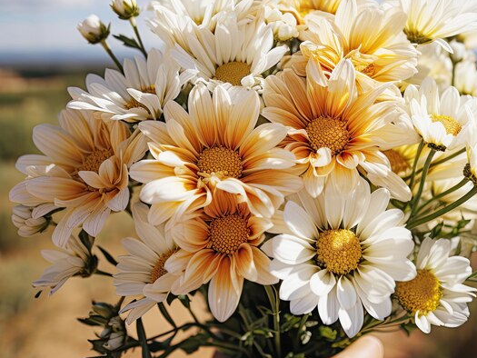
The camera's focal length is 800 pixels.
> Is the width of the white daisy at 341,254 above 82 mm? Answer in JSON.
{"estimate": false}
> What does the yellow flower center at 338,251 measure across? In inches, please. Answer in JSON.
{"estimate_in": 0.9}
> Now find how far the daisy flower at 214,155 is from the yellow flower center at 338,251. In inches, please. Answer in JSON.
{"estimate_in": 2.8}
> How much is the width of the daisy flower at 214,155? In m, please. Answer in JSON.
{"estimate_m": 0.067}
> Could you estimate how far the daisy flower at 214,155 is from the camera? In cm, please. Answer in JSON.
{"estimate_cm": 34.9}
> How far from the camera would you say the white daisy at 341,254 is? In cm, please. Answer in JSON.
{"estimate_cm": 36.1}
